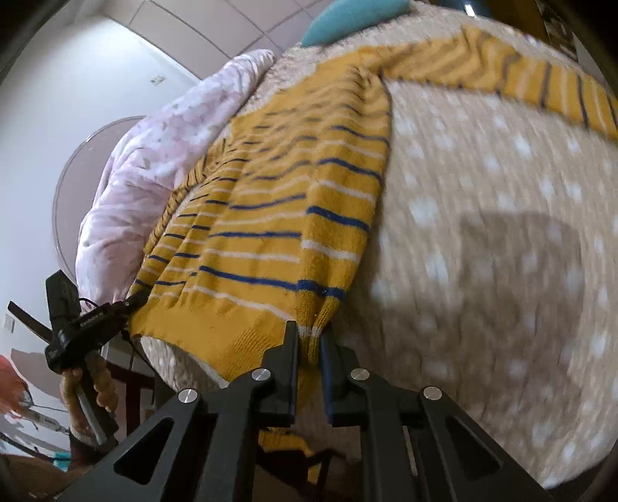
Query: Need the closer of pixel (x=189, y=97) and pixel (x=273, y=220) to the camera.
Result: pixel (x=273, y=220)
Query: I want to know how far pixel (x=125, y=249) is from the camera. Report lengths in metres. Just the number.
Result: 0.602
Query: Is pixel (x=142, y=283) at less than 0.6 m from the camera? (yes/no)
Result: Yes.
Query: Could you check which is nearer to the camera, pixel (x=495, y=266) or pixel (x=253, y=253)?
Result: pixel (x=495, y=266)
Query: Distance from pixel (x=142, y=283) to pixel (x=495, y=266)? Report lengths in metres. Just the number.
Result: 0.389
Query: Estimate, in the real 3D scene, the distance from pixel (x=125, y=249) to pixel (x=457, y=255). Report lengths in metres. Just the number.
Result: 0.823
Query: Pixel (x=253, y=253) and pixel (x=273, y=220): distance? Report lengths in metres. Just the number.
Result: 0.034
Query: Say the depth of pixel (x=457, y=255). Report lengths in metres. Just the number.
Result: 0.113
